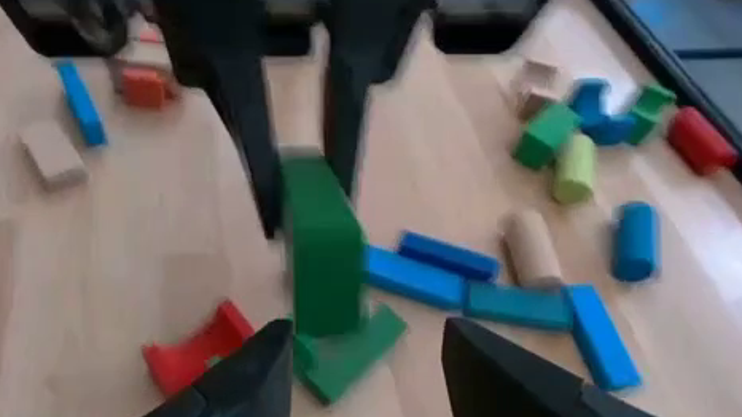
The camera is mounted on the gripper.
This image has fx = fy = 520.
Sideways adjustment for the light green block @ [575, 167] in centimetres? right 20.2
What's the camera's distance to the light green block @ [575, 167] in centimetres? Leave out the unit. 42.4
